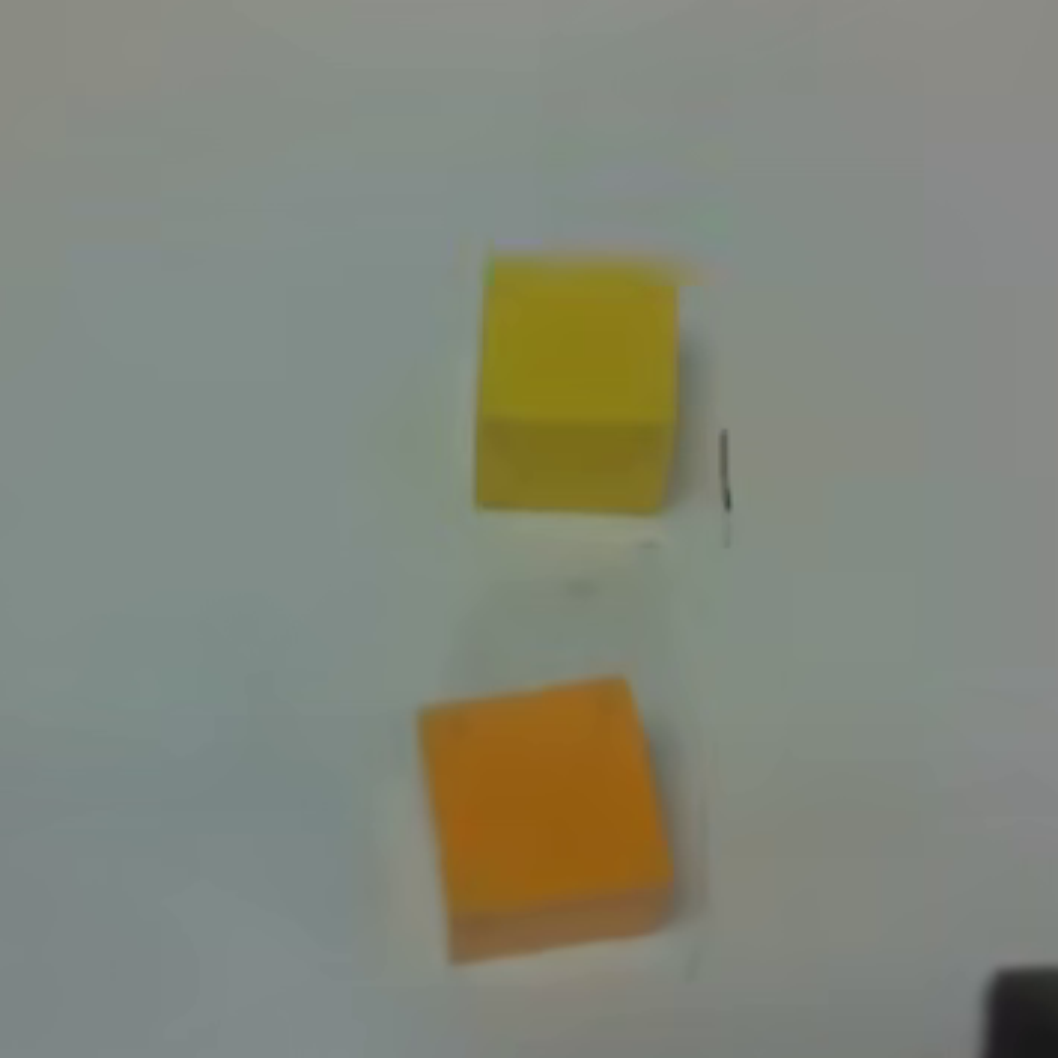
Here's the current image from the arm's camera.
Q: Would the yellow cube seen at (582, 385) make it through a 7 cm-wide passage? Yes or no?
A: yes
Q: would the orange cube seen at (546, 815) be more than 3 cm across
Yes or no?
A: yes
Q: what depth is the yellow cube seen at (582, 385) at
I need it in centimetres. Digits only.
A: 36.5
